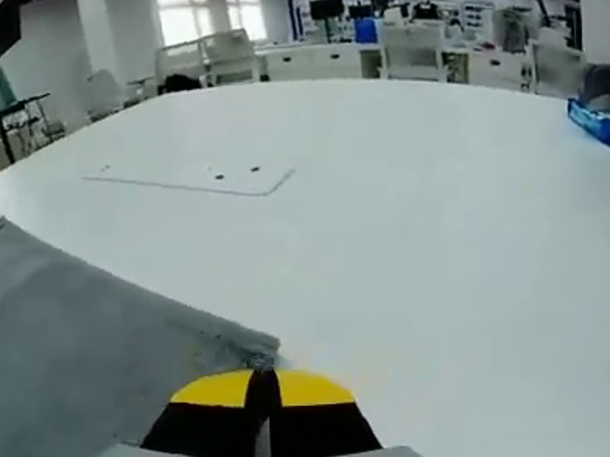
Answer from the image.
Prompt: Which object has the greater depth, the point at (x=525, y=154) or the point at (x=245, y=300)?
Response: the point at (x=525, y=154)

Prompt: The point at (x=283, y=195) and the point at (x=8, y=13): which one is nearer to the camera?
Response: the point at (x=283, y=195)

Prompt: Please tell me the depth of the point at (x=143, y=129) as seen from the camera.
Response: 0.545 metres

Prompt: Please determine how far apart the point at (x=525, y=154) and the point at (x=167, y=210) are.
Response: 0.365 metres

